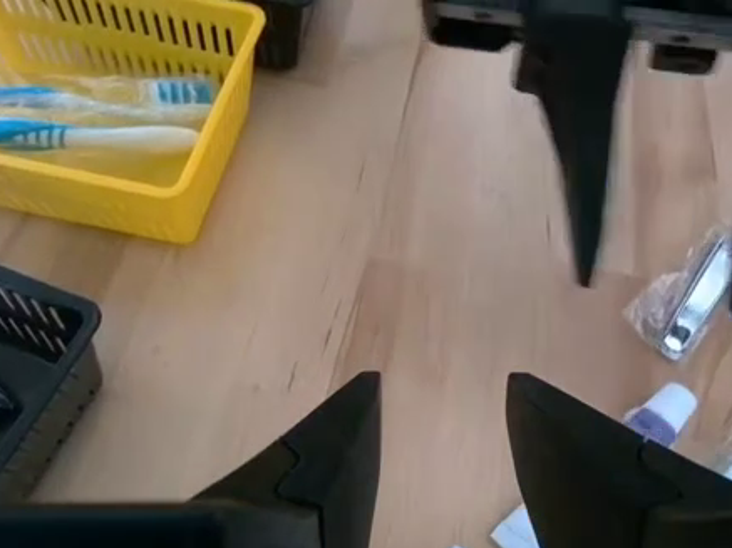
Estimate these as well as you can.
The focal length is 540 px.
Q1. how much do i slide the jaws over and up or down so they're lined up on the toothbrush at 19,134
A1. left 0.160 m; up 0.047 m

Q2. Would the gripper still be short of the yellow bin at 149,39 after advancing 0.1 m in the direction it points? Yes or no?
A2. yes

Q3. how much further forward from fingertips to the toothbrush at 19,134
A3. 0.125 m

Q4. State whether the yellow bin at 149,39 appears left or right of the gripper.
A4. left

